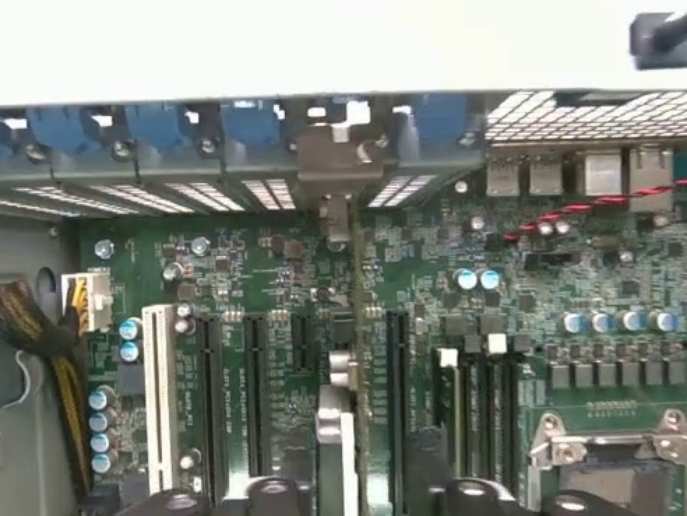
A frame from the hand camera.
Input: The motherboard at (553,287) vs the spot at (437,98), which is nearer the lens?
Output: the spot at (437,98)
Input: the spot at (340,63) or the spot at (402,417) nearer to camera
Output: the spot at (340,63)
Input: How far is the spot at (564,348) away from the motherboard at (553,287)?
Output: 28 mm
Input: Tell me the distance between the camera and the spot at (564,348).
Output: 242 mm
